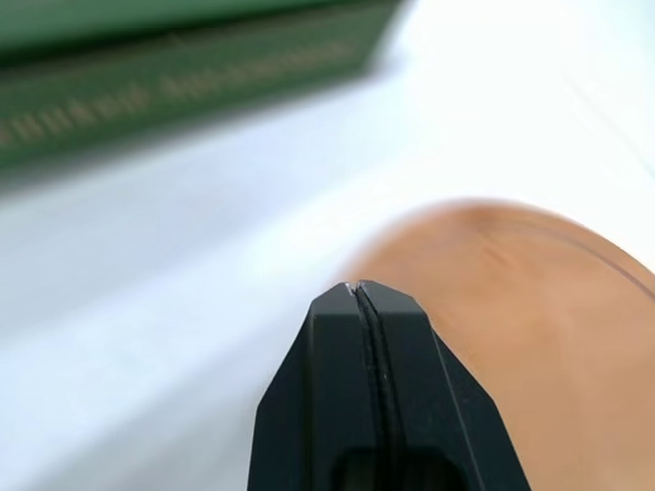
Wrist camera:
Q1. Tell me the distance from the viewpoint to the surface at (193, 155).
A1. approximately 191 mm

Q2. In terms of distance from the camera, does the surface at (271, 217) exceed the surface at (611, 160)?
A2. no

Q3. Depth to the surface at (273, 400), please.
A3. approximately 69 mm

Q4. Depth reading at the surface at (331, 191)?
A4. approximately 206 mm

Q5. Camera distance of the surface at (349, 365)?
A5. approximately 66 mm

